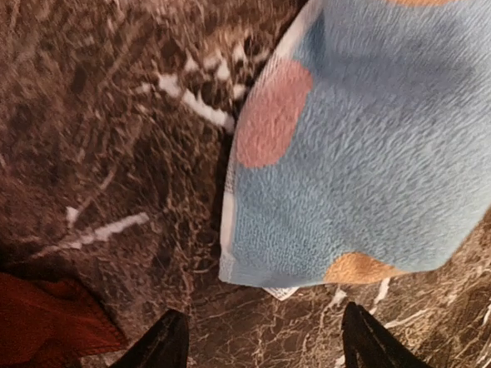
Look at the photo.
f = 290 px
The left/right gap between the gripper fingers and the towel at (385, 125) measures 3.5 cm right.
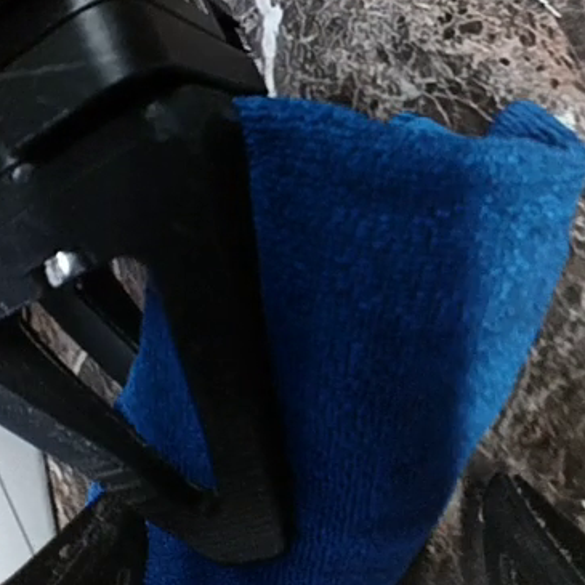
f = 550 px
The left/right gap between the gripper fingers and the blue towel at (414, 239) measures 1.2 cm right.
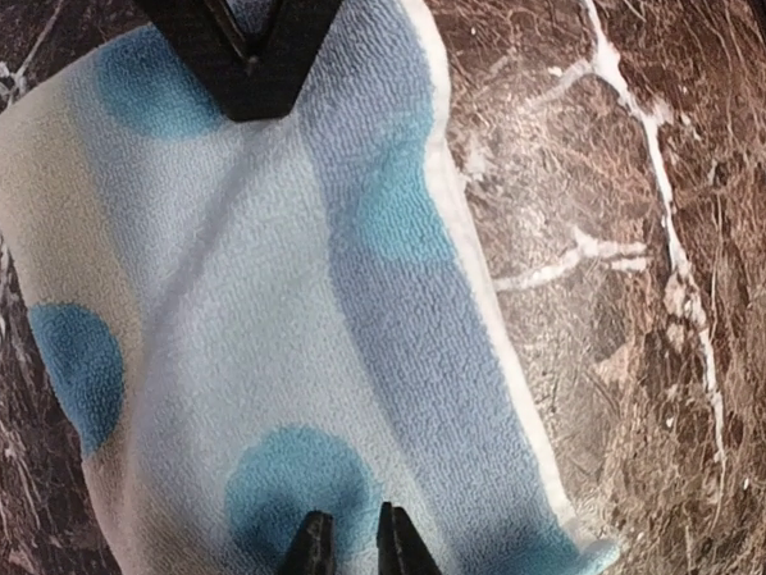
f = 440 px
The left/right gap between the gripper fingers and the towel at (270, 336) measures 2.1 cm left.
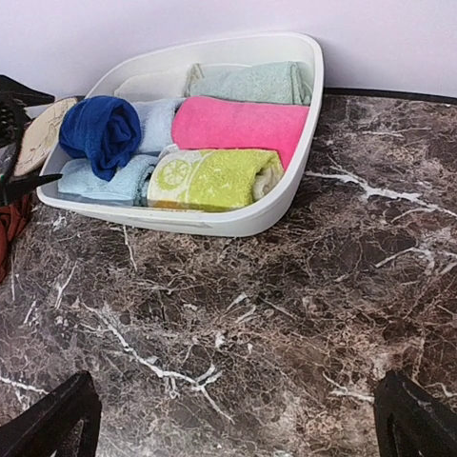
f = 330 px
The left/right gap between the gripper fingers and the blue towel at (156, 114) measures 9.6 cm left.
